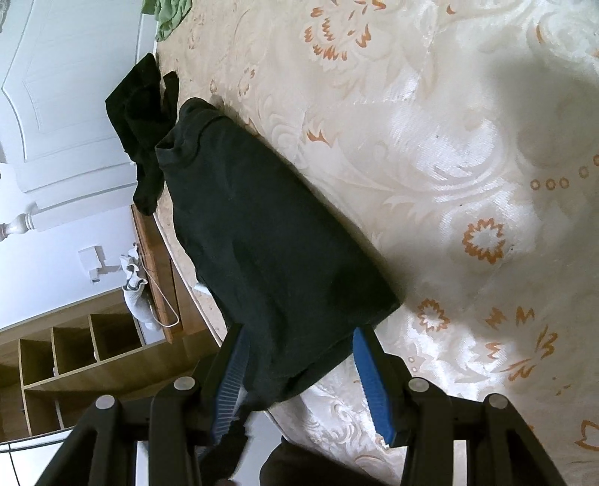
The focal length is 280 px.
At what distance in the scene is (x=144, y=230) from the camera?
0.709 metres

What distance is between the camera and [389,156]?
124mm

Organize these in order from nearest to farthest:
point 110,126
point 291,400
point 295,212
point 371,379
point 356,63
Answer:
point 371,379 < point 356,63 < point 295,212 < point 291,400 < point 110,126

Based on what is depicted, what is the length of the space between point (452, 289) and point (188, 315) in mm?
892

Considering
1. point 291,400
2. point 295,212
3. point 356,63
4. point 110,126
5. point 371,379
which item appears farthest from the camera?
point 110,126

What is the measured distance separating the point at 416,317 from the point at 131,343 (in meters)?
1.512

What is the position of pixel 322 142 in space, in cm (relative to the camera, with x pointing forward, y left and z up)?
(15.9, -1.0, 7.1)

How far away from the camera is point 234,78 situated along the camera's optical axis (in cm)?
22.8

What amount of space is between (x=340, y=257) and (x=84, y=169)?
34.07 inches

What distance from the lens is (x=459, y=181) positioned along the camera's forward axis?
99 millimetres

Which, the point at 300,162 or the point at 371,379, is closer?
the point at 371,379

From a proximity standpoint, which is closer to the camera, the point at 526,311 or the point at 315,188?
the point at 526,311

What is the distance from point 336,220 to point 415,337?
8.2cm

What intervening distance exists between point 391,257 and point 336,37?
131 mm

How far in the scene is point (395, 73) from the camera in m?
0.105

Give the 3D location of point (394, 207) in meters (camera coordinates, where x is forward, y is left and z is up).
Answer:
(0.131, -0.044, 0.025)

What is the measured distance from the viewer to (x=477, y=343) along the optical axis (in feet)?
0.356

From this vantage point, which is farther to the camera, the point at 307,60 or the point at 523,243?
the point at 307,60

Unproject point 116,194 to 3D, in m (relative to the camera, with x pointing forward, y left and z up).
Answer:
(0.728, 0.607, 0.205)

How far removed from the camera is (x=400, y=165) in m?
0.121

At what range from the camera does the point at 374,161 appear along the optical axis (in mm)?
133

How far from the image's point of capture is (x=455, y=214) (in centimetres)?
10.5

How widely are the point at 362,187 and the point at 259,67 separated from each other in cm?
14.7
